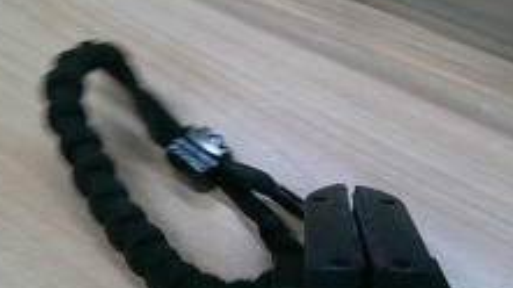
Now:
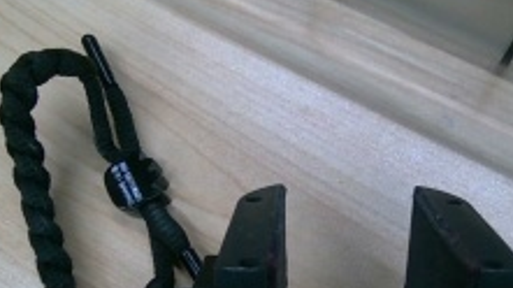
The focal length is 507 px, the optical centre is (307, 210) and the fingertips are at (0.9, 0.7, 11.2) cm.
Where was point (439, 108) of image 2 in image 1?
[477, 93]
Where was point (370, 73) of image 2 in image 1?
[408, 64]
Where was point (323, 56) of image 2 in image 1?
[364, 50]
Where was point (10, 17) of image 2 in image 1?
[66, 13]
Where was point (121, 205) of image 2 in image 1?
[190, 172]
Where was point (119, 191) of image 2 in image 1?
[183, 161]
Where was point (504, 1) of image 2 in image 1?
out of view
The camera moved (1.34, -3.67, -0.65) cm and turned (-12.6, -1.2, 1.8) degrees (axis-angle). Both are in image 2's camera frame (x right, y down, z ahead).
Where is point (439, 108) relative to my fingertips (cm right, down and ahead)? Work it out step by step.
Same point in image 1: (477, 93)
Lens distortion: small
With the camera's turn undone = (477, 93) rotated by (12.6, 1.2, -1.8) degrees = (498, -40)
Disparity in y = -40 - 108 = -148 px
Pixels from centre = -40 - 210 = -250 px
Depth = (focal length * move down - pixels from centre * move ahead) / disparity = (507 * (-3.67) - (-250) * (-0.65)) / (-148) = (-1860.69 - 162.5) / (-148) = -2023.19 / (-148) = 13.7 cm
Right of the camera = (x - centre x) * depth / focal length = (439 - 307) * 13.7 / 507 = 3.6 cm
Down from the camera = (y - centre y) * depth / focal length = (108 - 210) * 13.7 / 507 = -2.8 cm
Offset = (right, down, depth) - fingertips = (3.6, -2.8, 13.7) - (0.9, 0.7, 11.2) = (2.7, -3.5, 2.5) cm
Between the fingers? no
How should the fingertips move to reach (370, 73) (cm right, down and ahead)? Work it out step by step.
Same point in image 1: (408, 64)
Lens distortion: small
With the camera's turn undone = (408, 64) rotated by (12.6, 1.2, -1.8) degrees = (422, -72)
Disparity in y = -72 - 73 = -145 px
Pixels from centre = -72 - 210 = -282 px
Depth = (focal length * move down - pixels from centre * move ahead) / disparity = (507 * (-3.67) - (-282) * (-0.65)) / (-145) = (-1860.69 - 183.3) / (-145) = -2043.99 / (-145) = 14.1 cm
Right of the camera = (x - centre x) * depth / focal length = (370 - 307) * 14.1 / 507 = 1.8 cm
Down from the camera = (y - centre y) * depth / focal length = (73 - 210) * 14.1 / 507 = -3.8 cm
Offset = (right, down, depth) - fingertips = (1.8, -3.8, 14.1) - (0.9, 0.7, 11.2) = (0.9, -4.5, 2.9) cm
Between the fingers? no
